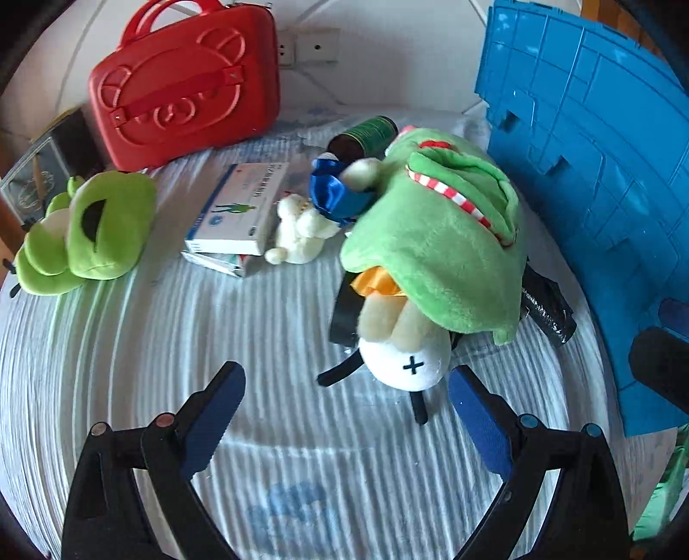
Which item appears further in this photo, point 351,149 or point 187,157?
point 187,157

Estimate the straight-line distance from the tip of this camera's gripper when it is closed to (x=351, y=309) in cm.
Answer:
3.2

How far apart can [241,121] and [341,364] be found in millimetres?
315

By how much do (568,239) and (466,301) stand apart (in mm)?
241

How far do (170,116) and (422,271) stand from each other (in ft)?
1.126

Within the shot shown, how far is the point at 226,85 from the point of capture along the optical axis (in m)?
0.219

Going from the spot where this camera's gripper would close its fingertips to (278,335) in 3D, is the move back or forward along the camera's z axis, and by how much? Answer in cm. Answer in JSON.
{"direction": "forward", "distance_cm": 4.4}

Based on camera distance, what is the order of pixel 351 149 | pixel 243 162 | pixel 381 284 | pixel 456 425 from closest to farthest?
pixel 381 284 < pixel 456 425 < pixel 351 149 < pixel 243 162

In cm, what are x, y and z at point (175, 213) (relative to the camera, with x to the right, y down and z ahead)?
(-18.4, -8.5, 23.9)

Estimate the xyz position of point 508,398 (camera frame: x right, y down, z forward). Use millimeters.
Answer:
(118, 77, 152)

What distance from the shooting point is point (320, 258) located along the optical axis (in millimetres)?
208

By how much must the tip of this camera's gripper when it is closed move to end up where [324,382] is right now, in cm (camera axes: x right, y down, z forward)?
(-1.2, 2.1, 2.5)

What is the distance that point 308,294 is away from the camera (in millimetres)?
191

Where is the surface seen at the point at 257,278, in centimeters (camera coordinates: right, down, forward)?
(-6.7, -1.0, 19.7)

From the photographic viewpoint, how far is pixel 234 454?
131 millimetres

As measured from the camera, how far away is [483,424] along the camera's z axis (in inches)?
2.93

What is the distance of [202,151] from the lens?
1.012ft

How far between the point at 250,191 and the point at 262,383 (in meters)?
0.154

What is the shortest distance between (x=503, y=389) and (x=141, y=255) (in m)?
0.341

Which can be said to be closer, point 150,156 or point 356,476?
point 356,476

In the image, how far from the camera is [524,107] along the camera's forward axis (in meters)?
0.195

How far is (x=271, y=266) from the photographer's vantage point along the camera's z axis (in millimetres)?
203

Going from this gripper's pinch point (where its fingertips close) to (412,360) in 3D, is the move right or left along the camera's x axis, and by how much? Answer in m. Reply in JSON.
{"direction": "right", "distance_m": 0.033}

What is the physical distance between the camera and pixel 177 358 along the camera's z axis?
0.526 feet

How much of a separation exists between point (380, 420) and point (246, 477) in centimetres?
9.2

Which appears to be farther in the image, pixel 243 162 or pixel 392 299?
pixel 243 162

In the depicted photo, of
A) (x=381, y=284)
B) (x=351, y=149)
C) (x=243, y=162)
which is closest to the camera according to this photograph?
(x=381, y=284)
